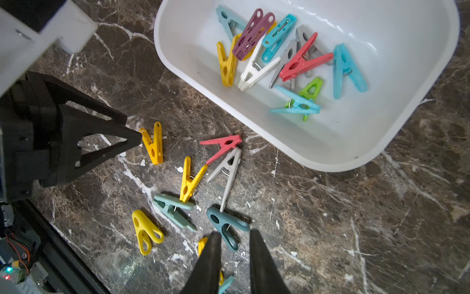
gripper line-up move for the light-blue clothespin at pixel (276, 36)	Right: 0.046 m, up: 0.108 m
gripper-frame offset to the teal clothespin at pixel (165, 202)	Left: 0.095 m, down: 0.076 m, forward: 0.105 m
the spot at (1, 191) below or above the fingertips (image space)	Above
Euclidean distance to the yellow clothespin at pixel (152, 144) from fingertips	0.187 m
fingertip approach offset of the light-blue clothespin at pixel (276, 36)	0.157 m
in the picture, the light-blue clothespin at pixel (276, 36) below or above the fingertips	Above
